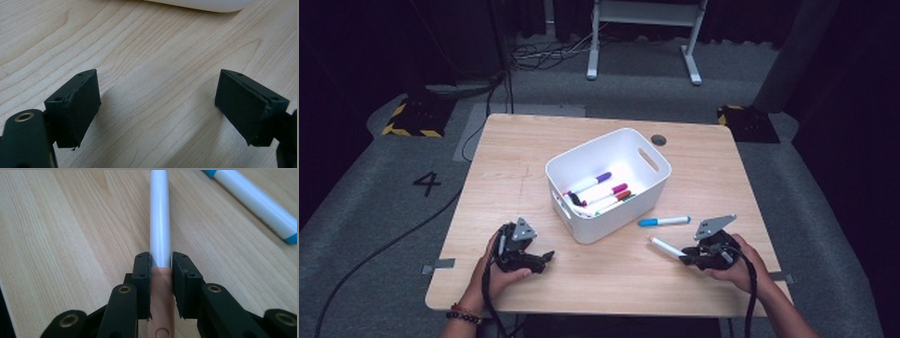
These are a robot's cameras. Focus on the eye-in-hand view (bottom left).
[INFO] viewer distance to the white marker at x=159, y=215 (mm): 109
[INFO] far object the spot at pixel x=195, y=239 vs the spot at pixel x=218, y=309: spot at pixel x=195, y=239
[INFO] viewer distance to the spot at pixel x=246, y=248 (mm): 129
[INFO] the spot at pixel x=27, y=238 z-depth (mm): 139
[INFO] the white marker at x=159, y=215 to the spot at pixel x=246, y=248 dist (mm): 81
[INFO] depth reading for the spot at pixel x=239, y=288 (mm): 122
